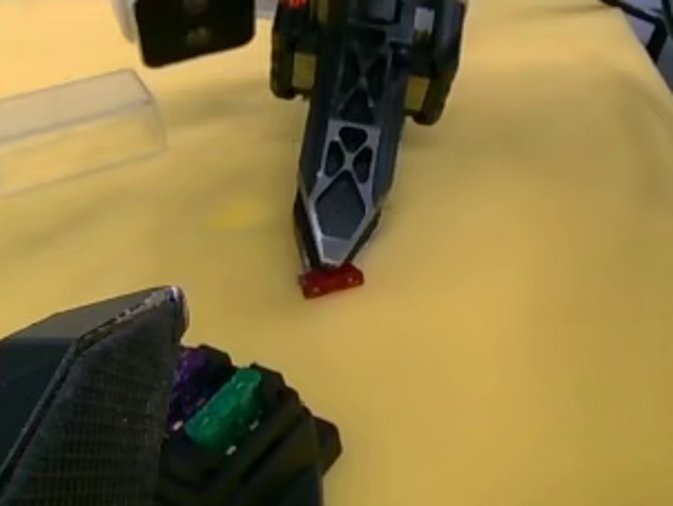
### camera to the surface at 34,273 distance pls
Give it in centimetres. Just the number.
26.5

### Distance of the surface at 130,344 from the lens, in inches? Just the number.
3.3

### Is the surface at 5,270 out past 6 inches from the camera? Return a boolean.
true

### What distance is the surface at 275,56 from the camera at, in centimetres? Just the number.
28.7

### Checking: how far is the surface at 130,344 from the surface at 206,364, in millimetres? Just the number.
87

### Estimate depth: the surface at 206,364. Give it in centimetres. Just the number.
17.0

